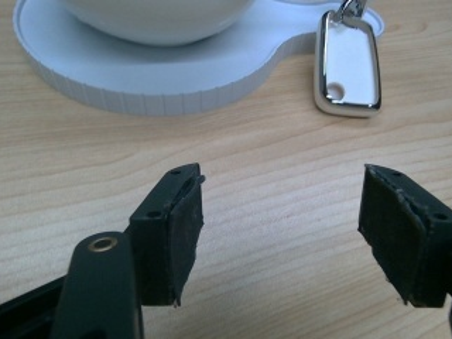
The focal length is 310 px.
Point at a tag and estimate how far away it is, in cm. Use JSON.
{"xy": [348, 68], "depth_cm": 19.0}
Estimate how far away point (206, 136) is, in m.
0.168
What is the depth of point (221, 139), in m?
0.168
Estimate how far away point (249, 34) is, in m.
0.208
